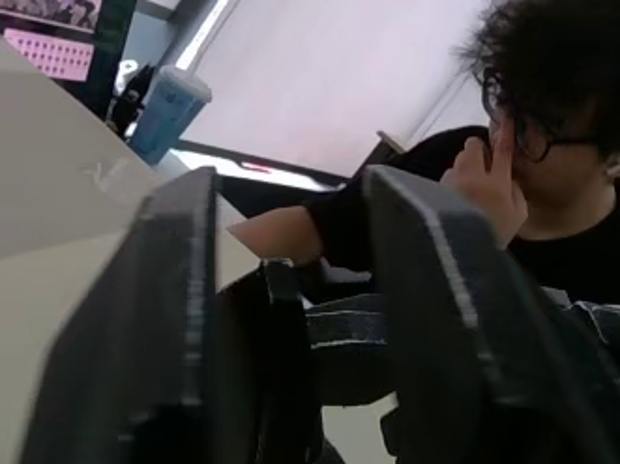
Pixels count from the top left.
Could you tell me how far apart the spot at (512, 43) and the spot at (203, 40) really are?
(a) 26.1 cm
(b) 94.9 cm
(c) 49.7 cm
(b) 94.9 cm
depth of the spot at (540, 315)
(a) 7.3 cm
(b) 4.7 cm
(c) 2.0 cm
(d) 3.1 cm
(a) 7.3 cm
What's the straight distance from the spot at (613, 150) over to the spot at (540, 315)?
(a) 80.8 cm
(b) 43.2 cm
(a) 80.8 cm
